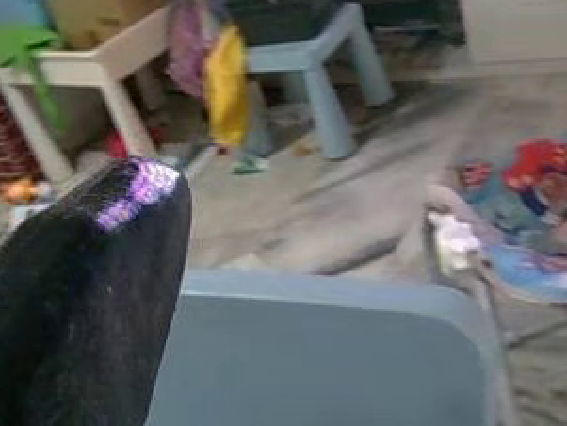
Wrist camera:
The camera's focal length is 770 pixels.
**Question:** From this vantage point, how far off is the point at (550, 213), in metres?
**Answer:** That's 1.194 metres.

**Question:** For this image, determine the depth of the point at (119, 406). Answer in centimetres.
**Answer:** I'd say 8.0 centimetres.

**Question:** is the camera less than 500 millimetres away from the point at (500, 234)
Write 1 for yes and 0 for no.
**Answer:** 0

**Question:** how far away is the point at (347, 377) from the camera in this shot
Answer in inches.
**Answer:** The depth is 17.7 inches.

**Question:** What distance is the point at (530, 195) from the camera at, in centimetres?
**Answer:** It's roughly 122.5 centimetres from the lens.

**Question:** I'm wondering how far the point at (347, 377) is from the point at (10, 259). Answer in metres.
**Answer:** ~0.392 metres

